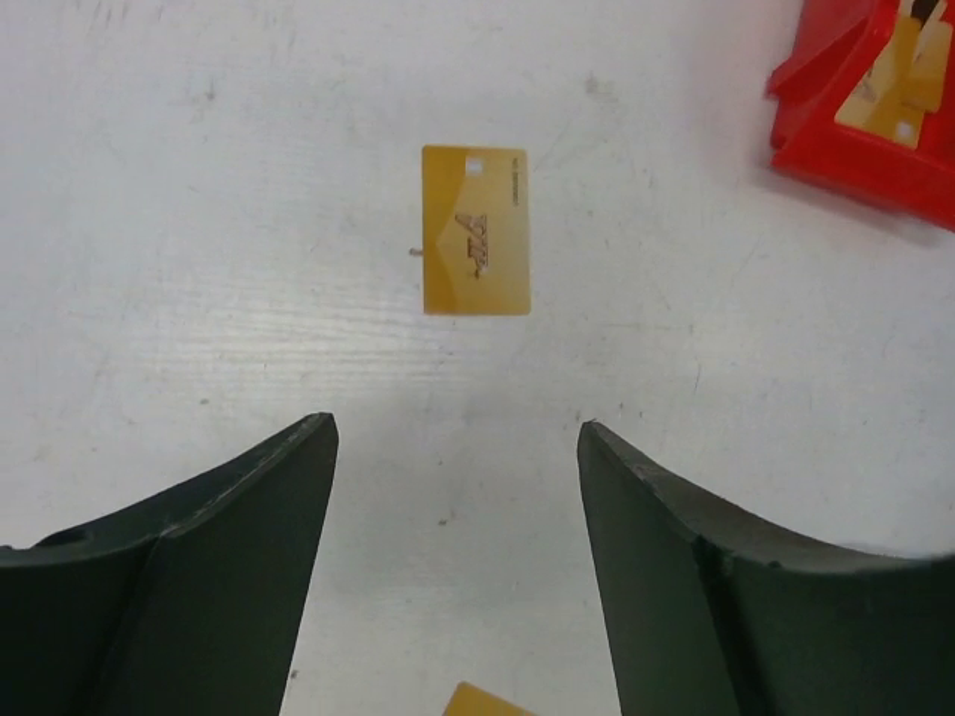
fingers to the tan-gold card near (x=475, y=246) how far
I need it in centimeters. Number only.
16.3
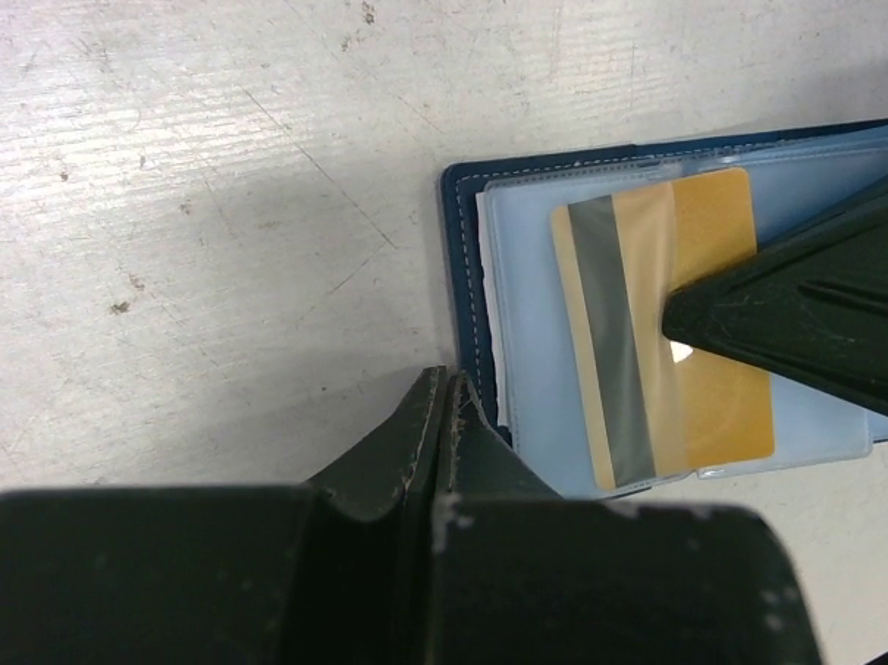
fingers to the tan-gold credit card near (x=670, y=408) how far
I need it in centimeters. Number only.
6.4
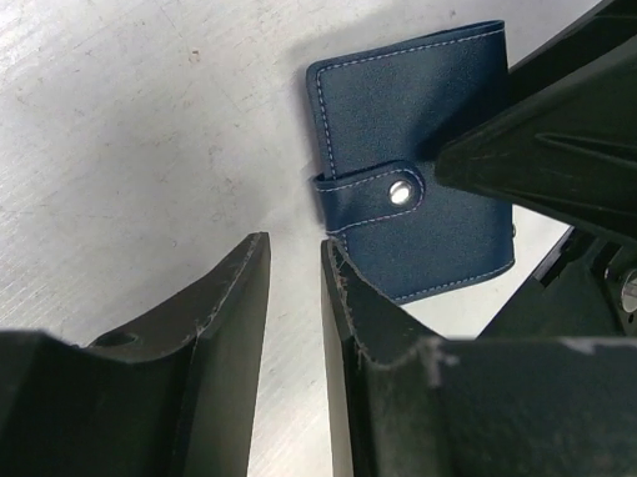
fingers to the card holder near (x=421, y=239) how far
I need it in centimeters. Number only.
6.4
